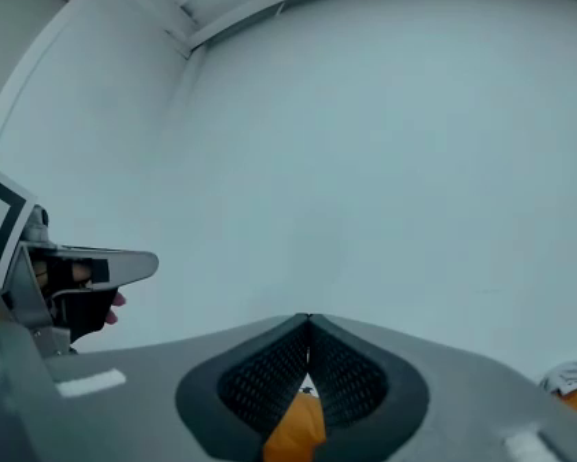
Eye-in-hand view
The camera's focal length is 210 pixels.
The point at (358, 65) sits 0.69 m from the camera.
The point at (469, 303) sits 0.45 m from the camera.
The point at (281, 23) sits 0.96 m from the camera.
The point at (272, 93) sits 0.88 m from the camera.
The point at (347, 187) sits 0.66 m from the camera.
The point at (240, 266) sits 0.83 m from the camera.
